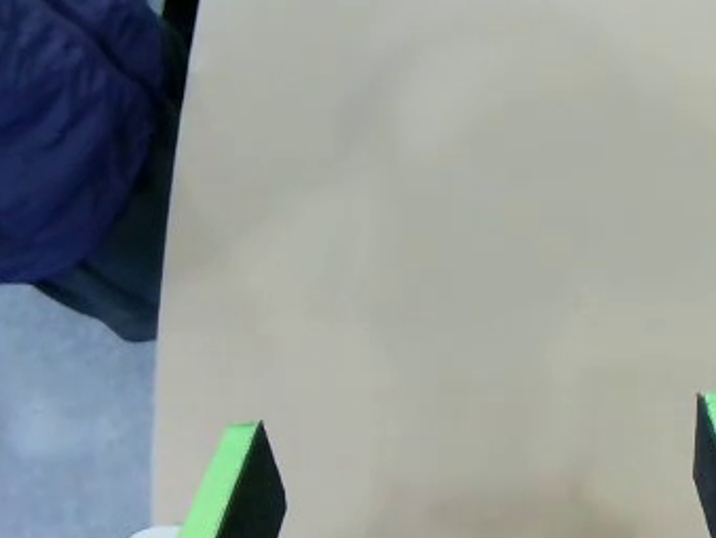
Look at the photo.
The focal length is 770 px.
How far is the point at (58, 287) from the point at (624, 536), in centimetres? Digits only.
60.0
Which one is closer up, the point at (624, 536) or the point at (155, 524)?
point at (624, 536)
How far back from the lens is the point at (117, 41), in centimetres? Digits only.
64.4
